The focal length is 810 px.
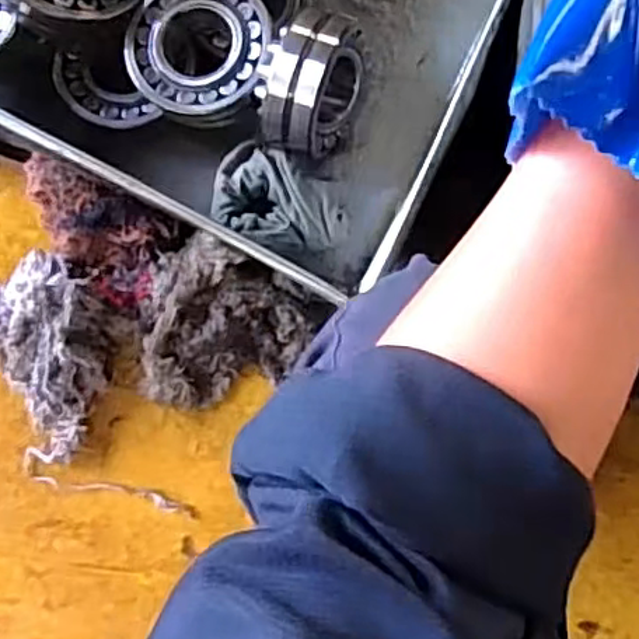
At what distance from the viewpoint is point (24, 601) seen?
0.84m

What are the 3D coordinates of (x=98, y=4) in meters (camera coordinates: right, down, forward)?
(-0.166, -0.237, 0.591)

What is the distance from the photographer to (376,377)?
266mm

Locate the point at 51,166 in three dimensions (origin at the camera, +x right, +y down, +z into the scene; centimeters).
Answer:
(-24.1, -14.1, 73.8)

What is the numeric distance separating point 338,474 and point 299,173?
0.40 m

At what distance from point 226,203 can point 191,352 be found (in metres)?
0.20

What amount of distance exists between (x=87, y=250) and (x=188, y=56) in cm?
22.3

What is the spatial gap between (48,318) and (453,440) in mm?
576

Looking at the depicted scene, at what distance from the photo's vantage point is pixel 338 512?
255mm

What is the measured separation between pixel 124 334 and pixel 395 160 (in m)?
0.31

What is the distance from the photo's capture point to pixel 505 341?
0.26 m

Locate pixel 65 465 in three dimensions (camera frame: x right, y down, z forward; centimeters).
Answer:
(-23.5, 13.0, 81.4)

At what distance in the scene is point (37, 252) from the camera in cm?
77.0

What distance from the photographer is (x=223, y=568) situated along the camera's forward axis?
268 millimetres

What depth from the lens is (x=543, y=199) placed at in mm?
269

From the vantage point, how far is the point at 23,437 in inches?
32.30

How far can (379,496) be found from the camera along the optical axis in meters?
0.25
